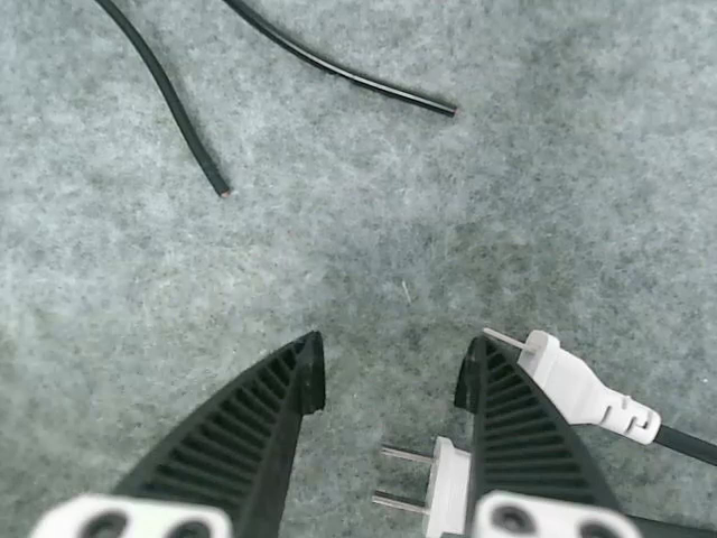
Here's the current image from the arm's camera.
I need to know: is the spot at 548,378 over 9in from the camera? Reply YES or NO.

NO.

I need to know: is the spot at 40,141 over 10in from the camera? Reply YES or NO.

NO.

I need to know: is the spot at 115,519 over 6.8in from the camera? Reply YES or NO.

NO.

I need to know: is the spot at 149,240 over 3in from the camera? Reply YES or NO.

YES.

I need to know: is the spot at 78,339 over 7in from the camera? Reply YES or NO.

NO.

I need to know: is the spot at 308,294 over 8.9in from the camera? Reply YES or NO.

NO.

